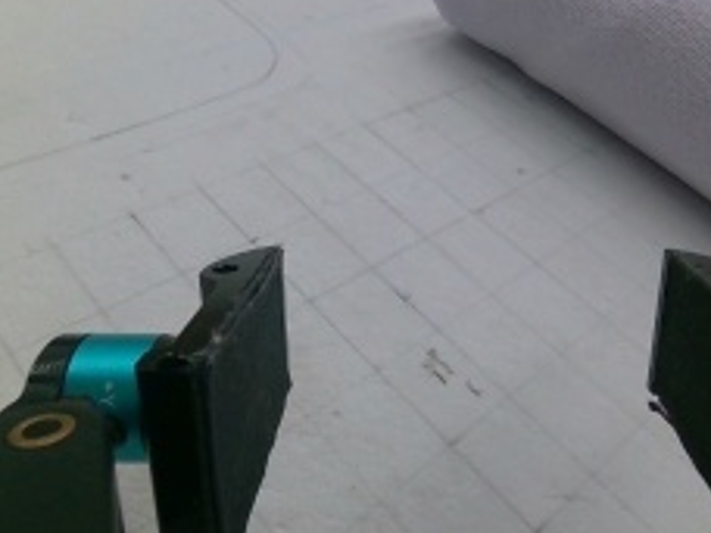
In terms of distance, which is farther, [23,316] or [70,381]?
[23,316]

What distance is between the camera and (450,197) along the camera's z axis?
197mm

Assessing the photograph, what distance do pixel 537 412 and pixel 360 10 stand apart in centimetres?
18.5

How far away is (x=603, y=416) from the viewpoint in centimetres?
15.0

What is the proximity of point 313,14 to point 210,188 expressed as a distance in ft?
0.36

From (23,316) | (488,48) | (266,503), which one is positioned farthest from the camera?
(488,48)

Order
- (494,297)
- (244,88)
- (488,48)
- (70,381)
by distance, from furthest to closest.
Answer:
1. (488,48)
2. (244,88)
3. (494,297)
4. (70,381)

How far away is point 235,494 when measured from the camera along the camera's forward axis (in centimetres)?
7.7

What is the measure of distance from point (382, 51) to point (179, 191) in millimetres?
106

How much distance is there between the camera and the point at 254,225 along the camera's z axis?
177mm

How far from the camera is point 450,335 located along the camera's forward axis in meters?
0.16

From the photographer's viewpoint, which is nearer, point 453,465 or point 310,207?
point 453,465

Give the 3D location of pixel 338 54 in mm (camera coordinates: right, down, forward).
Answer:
(-6, -76, 243)

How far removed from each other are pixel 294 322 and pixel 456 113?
107 mm

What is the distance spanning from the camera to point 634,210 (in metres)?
0.20

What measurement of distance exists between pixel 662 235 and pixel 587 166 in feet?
0.11

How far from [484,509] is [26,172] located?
139 millimetres

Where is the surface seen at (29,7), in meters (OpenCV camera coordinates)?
(-0.109, -0.087, 0.235)

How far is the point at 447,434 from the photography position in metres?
0.14

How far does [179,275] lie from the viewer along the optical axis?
16.3 cm

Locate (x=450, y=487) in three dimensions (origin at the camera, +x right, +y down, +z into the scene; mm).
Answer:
(19, 44, 134)

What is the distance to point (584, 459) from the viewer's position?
14.2 centimetres

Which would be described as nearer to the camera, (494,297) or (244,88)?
(494,297)
